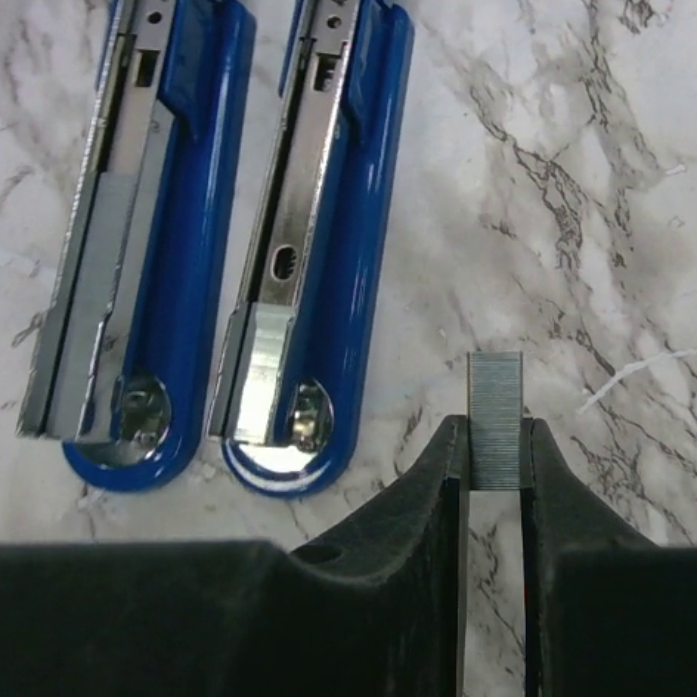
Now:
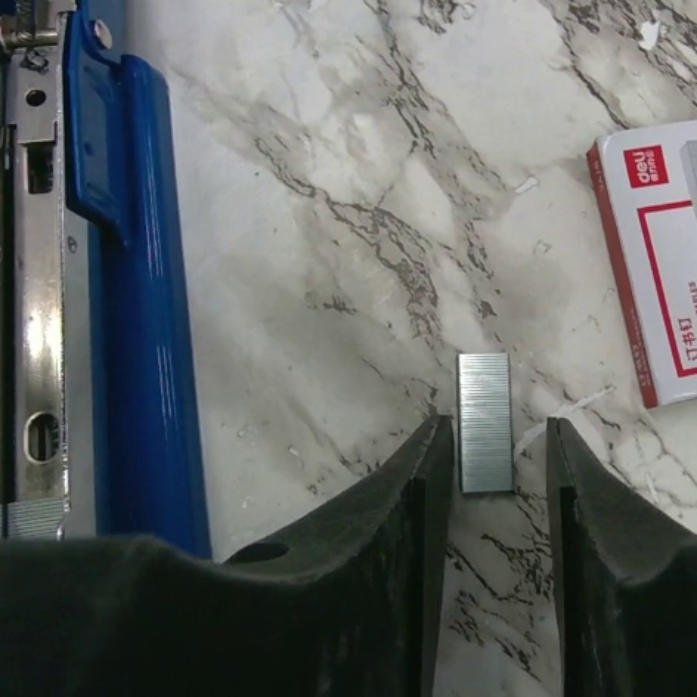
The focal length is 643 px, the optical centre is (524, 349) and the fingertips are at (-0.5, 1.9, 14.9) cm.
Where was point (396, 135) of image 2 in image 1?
[580, 107]
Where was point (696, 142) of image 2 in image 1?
out of view
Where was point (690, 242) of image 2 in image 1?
out of view
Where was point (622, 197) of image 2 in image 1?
out of view
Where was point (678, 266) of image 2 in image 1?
out of view
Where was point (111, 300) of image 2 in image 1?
[342, 182]
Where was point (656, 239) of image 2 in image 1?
out of view
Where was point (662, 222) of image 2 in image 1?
out of view
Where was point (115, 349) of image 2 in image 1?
[337, 219]
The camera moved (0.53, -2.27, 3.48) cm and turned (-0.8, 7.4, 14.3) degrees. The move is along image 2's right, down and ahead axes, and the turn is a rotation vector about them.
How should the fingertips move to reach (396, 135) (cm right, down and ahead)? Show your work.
Match in image 1: (580, 107)
Lens distortion: small
Without the rotation = (580, 107) rotated by (0.8, -7.4, -14.3) degrees = (435, 100)
Parallax in x = 435 − 396 = 39 px
Pixels from centre = 435 − 524 = -89 px
Depth = (focal length × move right − pixels from centre × move ahead) / parallax = (643 × 0.53 − (-89) × 3.48) / 39 = (340.79 − (-309.72)) / 39 = 650.51 / 39 = 16.7 cm
Right of the camera = (x − centre x) × depth / focal length = (396 − 524) × 16.7 / 643 = -3.3 cm
Down from the camera = (y − centre y) × depth / focal length = (135 − 349) × 16.7 / 643 = -5.6 cm
From the fingertips = (right, down, depth) − fingertips = (-3.3, -5.6, 16.7) − (-0.5, 1.9, 14.9) = (-2.8, -7.5, 1.8) cm
Is that point where the fingertips would close? no
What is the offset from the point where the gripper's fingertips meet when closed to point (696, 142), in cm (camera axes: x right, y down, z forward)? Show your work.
Match in image 1: out of view, so can't triangulate
Estimated depth ≈ 16.0 cm
Right of the camera = (x − centre x) × depth / focal length = (696 − 524) × 16.0 / 643 = 4.3 cm
Down from the camera = (y − centre y) × depth / focal length = (142 − 349) × 16.0 / 643 = -5.2 cm
From the fingertips = (right, down, depth) − fingertips = (4.3, -5.2, 16.0) − (-0.5, 1.9, 14.9) = (4.8, -7.1, 1.1) cm
Is that point where the fingertips would close? no
